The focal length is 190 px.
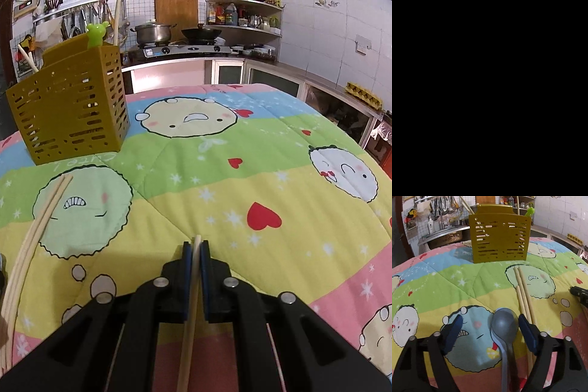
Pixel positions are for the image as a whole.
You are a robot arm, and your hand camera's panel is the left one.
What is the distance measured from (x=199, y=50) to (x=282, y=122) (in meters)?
1.190

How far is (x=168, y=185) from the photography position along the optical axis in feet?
0.532

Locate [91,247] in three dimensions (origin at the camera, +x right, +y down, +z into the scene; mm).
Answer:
(-80, 39, 122)

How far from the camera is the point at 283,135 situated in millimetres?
214

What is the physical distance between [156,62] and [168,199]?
3.525 feet

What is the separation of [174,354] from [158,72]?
1253 mm

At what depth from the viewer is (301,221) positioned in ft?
0.425

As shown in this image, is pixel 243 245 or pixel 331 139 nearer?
pixel 243 245

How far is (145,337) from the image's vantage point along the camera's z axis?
1.74 inches

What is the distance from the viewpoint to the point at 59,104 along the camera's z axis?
151 mm

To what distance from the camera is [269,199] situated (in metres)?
0.145

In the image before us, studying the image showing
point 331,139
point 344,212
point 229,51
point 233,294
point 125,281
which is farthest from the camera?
point 229,51

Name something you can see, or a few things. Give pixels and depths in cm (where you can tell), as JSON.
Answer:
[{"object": "egg tray", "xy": [364, 91]}, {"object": "quilt", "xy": [254, 187], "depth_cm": 15.4}, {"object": "green frog-topped utensil", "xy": [96, 34]}]

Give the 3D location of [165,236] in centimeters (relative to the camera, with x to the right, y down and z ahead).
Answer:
(-2.2, 2.9, 12.9)

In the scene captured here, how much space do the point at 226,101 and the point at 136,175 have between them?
0.220m

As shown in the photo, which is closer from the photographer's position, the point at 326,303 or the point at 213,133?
the point at 326,303

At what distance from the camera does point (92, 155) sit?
0.201 meters

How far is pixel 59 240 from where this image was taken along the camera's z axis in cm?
12.3
